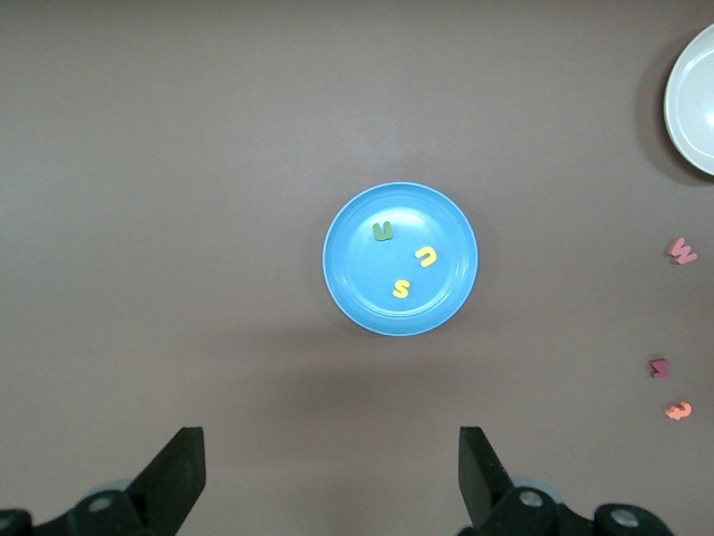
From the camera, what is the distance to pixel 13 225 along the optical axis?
57.5 cm

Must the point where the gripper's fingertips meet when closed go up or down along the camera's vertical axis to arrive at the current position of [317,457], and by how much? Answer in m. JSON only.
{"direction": "down", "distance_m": 0.198}

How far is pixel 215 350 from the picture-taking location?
0.592 meters

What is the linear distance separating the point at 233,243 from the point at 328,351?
0.631 feet

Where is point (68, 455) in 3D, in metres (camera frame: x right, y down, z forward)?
(-0.416, 0.259, 0.611)

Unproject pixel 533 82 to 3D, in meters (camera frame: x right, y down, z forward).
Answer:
(0.222, -0.244, 0.549)

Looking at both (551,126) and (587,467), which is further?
(587,467)

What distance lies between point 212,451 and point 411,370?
0.997 feet

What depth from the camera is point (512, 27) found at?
0.542 metres

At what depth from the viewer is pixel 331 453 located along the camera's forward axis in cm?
60.7

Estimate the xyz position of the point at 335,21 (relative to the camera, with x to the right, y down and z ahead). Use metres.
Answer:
(-0.032, -0.318, 0.543)

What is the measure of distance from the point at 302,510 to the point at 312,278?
0.337 meters

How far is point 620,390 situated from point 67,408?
0.774m

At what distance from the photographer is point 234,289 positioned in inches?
22.92

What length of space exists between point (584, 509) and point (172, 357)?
62.2 cm

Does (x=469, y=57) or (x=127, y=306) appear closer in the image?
(x=469, y=57)

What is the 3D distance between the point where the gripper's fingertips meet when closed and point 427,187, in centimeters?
42.2

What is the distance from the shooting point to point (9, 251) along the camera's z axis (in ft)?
1.901

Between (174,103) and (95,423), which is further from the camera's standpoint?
(95,423)

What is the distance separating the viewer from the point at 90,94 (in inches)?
21.87

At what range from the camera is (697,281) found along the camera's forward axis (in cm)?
57.6

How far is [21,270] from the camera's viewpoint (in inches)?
22.92

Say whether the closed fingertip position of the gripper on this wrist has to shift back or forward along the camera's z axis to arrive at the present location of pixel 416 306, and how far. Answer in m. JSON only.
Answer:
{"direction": "forward", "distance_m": 0.412}

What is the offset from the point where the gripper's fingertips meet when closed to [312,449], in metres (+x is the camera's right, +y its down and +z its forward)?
(-0.057, 0.186, 0.442)

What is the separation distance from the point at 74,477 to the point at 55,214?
373mm
